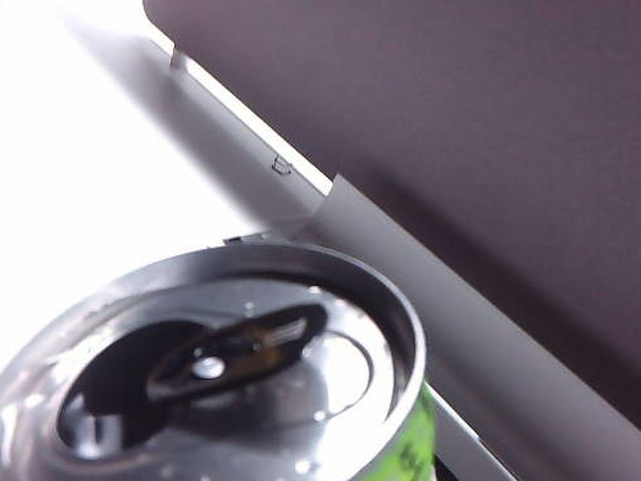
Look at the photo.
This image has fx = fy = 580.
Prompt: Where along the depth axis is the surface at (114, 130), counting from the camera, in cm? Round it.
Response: 52

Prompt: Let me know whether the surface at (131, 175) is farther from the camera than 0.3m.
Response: Yes.

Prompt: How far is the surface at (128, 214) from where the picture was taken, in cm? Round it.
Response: 42

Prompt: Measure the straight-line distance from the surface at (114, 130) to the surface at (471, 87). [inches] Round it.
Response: 12

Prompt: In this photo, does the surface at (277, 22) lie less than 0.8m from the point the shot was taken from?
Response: Yes.

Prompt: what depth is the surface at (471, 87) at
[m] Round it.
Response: 0.41

